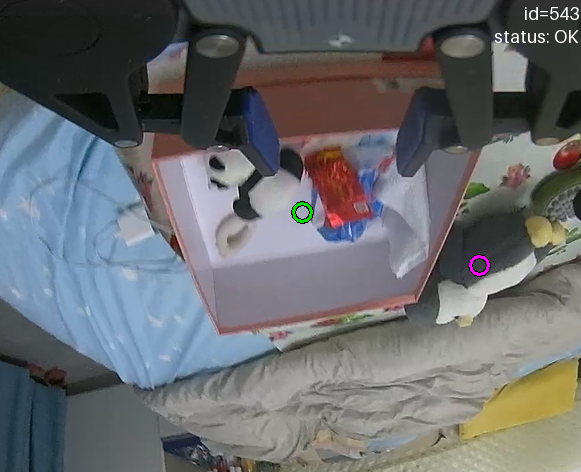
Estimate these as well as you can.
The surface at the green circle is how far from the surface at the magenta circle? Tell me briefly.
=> About 291 millimetres.
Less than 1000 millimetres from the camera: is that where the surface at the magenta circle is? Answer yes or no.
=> Yes
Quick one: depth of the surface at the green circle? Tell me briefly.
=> About 580 millimetres.
